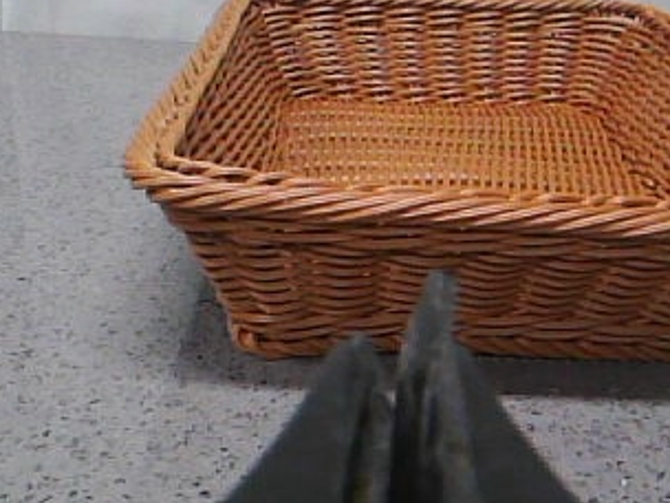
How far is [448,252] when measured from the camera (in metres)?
0.307

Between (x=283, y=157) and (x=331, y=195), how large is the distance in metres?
0.216

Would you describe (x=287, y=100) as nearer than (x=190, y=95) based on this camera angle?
No

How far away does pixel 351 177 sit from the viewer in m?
0.487

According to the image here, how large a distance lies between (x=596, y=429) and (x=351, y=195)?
101 millimetres

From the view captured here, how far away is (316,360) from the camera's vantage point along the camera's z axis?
1.145ft

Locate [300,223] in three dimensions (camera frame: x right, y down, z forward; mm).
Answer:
(-9, -8, 303)

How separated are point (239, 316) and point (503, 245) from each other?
9.0 centimetres

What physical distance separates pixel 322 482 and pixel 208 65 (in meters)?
0.365

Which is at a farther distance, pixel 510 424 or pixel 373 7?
pixel 373 7

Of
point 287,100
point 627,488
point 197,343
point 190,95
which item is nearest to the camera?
point 627,488

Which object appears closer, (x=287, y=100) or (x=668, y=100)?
(x=668, y=100)

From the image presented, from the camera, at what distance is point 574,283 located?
0.316 metres

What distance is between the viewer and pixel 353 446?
96mm

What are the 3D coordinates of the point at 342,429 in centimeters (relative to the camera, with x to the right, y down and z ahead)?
(0.1, 1.6, 9.9)

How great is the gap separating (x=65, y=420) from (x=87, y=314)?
0.067 meters

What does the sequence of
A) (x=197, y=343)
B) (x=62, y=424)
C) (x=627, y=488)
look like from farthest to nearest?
(x=197, y=343)
(x=62, y=424)
(x=627, y=488)

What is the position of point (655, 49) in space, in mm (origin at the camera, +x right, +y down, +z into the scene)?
(167, -105, 547)

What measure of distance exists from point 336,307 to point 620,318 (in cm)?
8.8

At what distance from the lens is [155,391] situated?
0.331m

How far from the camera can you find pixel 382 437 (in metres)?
0.110

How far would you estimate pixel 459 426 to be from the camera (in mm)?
96

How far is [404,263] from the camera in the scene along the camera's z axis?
312mm
